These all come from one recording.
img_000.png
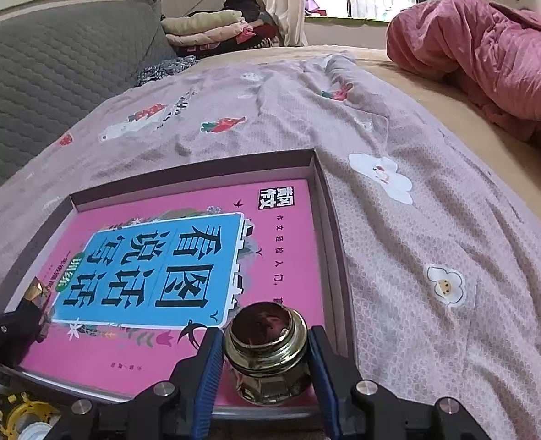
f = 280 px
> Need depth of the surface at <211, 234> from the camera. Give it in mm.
approx. 227 millimeters
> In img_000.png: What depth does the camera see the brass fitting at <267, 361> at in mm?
approx. 97 millimeters
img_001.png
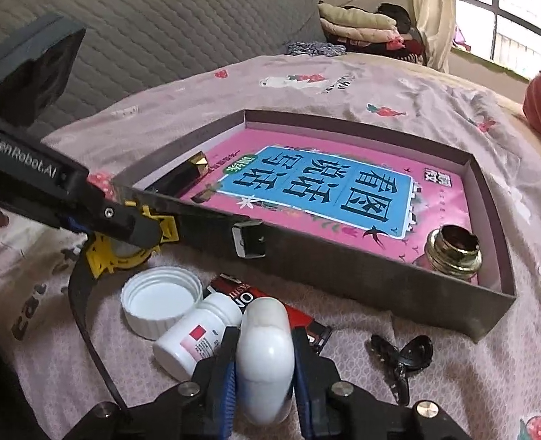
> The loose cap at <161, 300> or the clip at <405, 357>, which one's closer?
the clip
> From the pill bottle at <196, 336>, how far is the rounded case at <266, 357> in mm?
approx. 49 millimeters
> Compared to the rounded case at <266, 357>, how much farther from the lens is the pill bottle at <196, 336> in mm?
approx. 35 millimeters
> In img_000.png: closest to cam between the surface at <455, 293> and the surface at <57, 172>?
the surface at <455, 293>
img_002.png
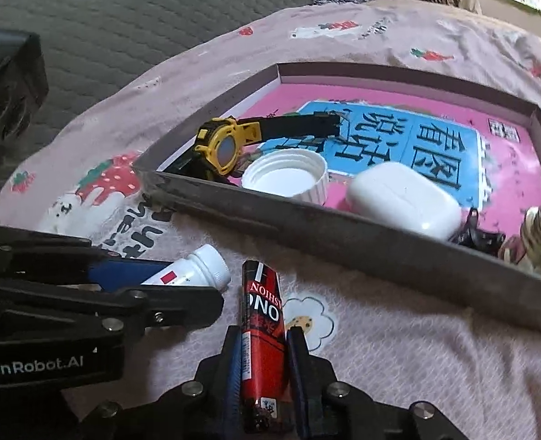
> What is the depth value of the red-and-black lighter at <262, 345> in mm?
approx. 102 millimeters
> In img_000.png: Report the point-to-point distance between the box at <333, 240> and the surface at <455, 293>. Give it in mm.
approx. 95 millimeters
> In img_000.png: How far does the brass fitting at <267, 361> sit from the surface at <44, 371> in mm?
approx. 179 millimeters
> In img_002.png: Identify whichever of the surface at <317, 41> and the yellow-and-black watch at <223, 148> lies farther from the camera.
the surface at <317, 41>
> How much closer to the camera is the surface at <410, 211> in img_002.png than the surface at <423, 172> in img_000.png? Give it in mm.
161 millimeters
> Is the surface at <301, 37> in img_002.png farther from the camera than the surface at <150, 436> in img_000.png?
yes
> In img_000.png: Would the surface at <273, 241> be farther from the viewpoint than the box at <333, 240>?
yes
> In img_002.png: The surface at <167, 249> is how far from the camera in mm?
approx. 182 millimeters
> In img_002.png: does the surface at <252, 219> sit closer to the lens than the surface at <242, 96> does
yes
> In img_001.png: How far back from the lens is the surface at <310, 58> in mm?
approx. 925 millimeters
